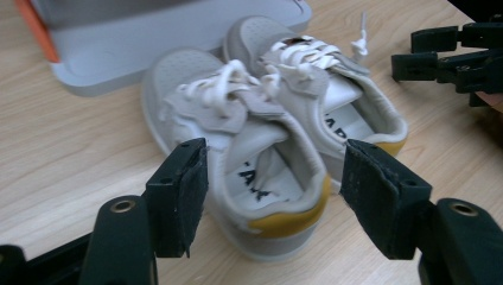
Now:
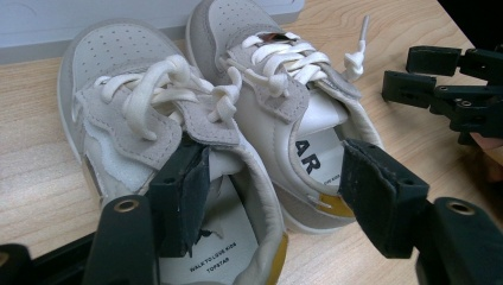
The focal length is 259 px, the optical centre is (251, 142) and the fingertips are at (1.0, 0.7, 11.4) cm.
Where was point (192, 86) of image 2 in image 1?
[245, 81]
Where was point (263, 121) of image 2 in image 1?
[297, 101]
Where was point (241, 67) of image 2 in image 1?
[274, 64]
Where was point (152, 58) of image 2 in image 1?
[209, 69]
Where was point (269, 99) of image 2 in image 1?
[299, 83]
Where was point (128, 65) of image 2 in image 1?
[194, 76]
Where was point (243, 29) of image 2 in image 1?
[269, 39]
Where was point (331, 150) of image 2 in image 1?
[353, 123]
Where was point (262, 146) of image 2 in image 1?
[299, 118]
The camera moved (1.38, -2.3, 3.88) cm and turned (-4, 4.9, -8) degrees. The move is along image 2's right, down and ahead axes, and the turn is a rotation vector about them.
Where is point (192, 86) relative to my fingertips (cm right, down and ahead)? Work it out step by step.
In image 1: (245, 81)
Lens distortion: small
Corrected for the turn = (245, 81) rotated by (4, -4.9, 8) degrees = (233, 59)
Shift in x = 233 - 192 = 41 px
Pixels from centre = 233 - 251 = -18 px
Depth = (focal length × move right - pixels from centre × move ahead) / shift = (259 × 1.38 - (-18) × 3.88) / 41 = (357.42 - (-69.84)) / 41 = 427.26 / 41 = 10.4 cm
Right of the camera = (x - centre x) × depth / focal length = (192 - 251) × 10.4 / 259 = -2.4 cm
Down from the camera = (y - centre y) × depth / focal length = (86 - 142) × 10.4 / 259 = -2.2 cm
Offset = (right, down, depth) - fingertips = (-2.4, -2.2, 10.4) - (1.0, 0.7, 11.4) = (-3.4, -2.9, -1.0) cm
Is that point where the fingertips would close? no
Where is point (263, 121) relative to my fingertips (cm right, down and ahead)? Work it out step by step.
In image 1: (297, 101)
Lens distortion: small
Corrected for the turn = (297, 101) rotated by (4, -4.9, 8) degrees = (281, 88)
Shift in y = 88 - 121 = -33 px
Pixels from centre = 88 - 142 = -54 px
Depth = (focal length × move down - pixels from centre × move ahead) / shift = (259 × (-2.3) - (-54) × 3.88) / (-33) = (-595.7 - (-209.52)) / (-33) = -386.18 / (-33) = 11.7 cm
Right of the camera = (x - centre x) × depth / focal length = (263 - 251) × 11.7 / 259 = 0.5 cm
Down from the camera = (y - centre y) × depth / focal length = (121 - 142) × 11.7 / 259 = -0.9 cm
Offset = (right, down, depth) - fingertips = (0.5, -0.9, 11.7) - (1.0, 0.7, 11.4) = (-0.5, -1.6, 0.3) cm
Is that point where the fingertips would close? maybe
